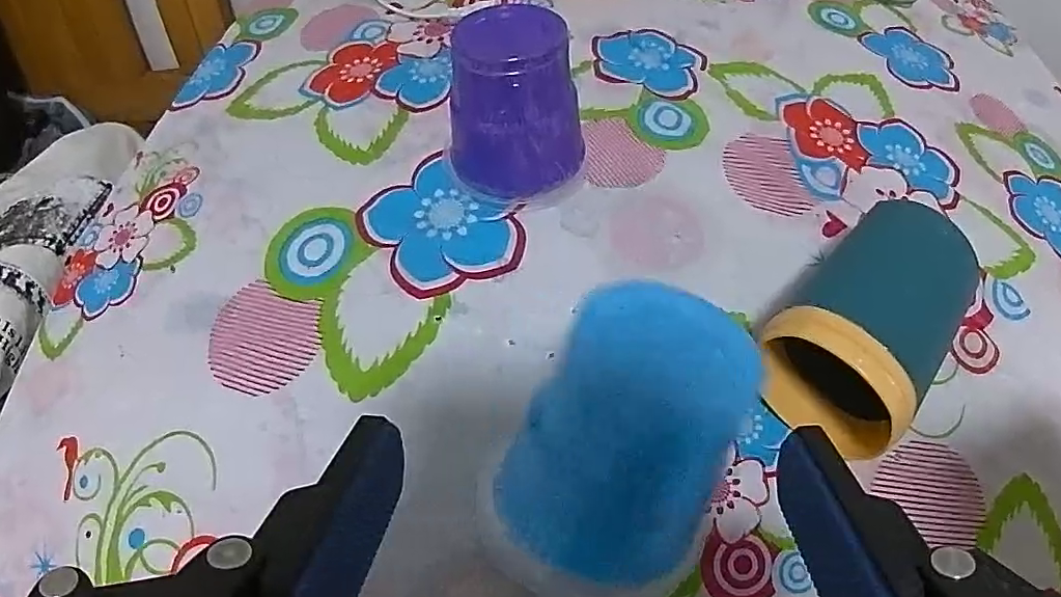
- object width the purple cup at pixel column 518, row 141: 6 cm.
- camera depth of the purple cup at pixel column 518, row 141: 29 cm.
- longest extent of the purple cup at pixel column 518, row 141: 9 cm.
